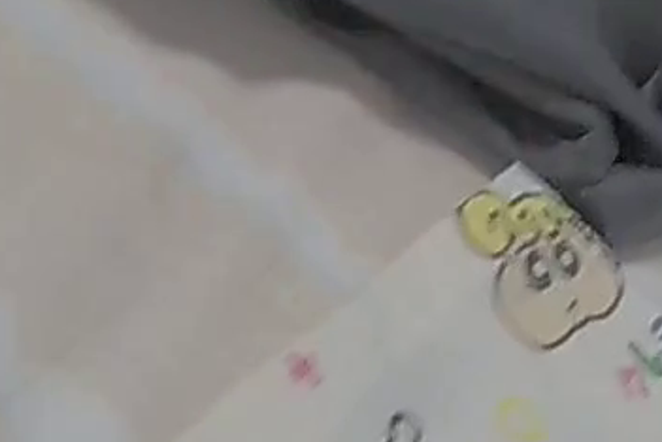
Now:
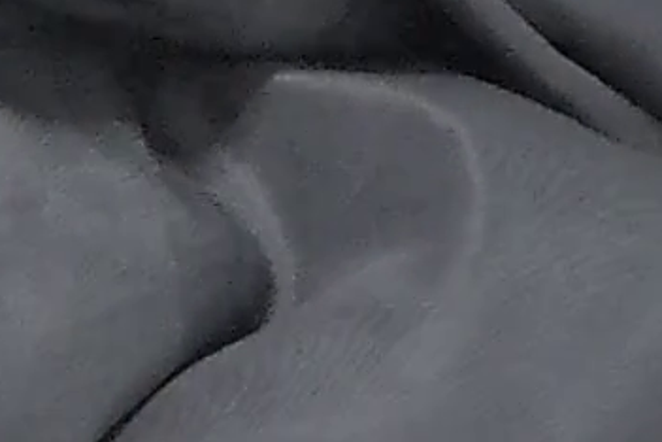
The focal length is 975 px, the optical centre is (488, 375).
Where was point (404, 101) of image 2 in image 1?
out of view
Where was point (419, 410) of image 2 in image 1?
out of view
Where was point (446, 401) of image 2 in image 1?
out of view
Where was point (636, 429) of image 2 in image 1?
out of view
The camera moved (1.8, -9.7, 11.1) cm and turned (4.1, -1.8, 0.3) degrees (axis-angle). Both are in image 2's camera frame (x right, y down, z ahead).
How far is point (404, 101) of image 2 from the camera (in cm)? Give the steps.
In image 1: out of view, so can't triangulate
Estimated depth ≈ 14.6 cm
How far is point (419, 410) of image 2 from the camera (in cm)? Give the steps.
In image 1: out of view, so can't triangulate
Estimated depth ≈ 12.2 cm
